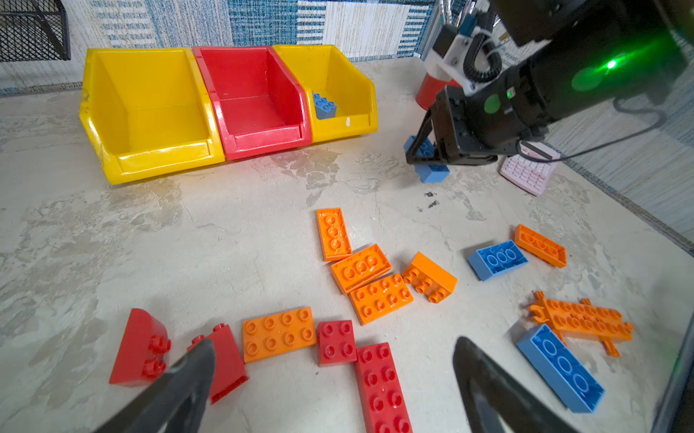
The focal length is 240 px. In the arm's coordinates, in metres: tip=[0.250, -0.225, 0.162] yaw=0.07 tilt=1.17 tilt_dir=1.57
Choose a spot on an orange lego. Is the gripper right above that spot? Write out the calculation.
Orange lego: at (275, 334)
Where the gripper would land: (301, 392)
Gap right in the picture ≈ -0.027 m
Gap up in the picture ≈ 0.039 m
Picture right, in the arm's axes = (cos(yaw), sin(yaw)) = (cos(0.07), sin(0.07)) = (0.998, 0.070)
Picture up, in the arm's axes = (-sin(yaw), cos(yaw)) = (-0.070, 0.998)
Move = gap right × picture right + gap up × picture up = -0.027 × (0.998, 0.070) + 0.039 × (-0.070, 0.998) = (-0.030, 0.037) m
New position = tip + move = (0.250, -0.225) + (-0.030, 0.037) = (0.220, -0.188) m
Distance to move = √((-0.030)² + 0.037²) = 0.048 m
Lined up (within 0.02 m)? 0.048 ≥ 0.02, so no
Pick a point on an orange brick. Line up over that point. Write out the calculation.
Orange brick: at (336, 245)
Where the gripper would land: (301, 392)
Gap right in the picture ≈ 0.030 m
Gap up in the picture ≈ 0.132 m
Picture right, in the arm's axes = (cos(yaw), sin(yaw)) = (cos(0.07), sin(0.07)) = (0.998, 0.070)
Picture up, in the arm's axes = (-sin(yaw), cos(yaw)) = (-0.070, 0.998)
Move = gap right × picture right + gap up × picture up = 0.030 × (0.998, 0.070) + 0.132 × (-0.070, 0.998) = (0.021, 0.134) m
New position = tip + move = (0.250, -0.225) + (0.021, 0.134) = (0.271, -0.091) m
Distance to move = √(0.021² + 0.134²) = 0.136 m
Lined up already (within 0.02 m)? 0.136 ≥ 0.02, so no
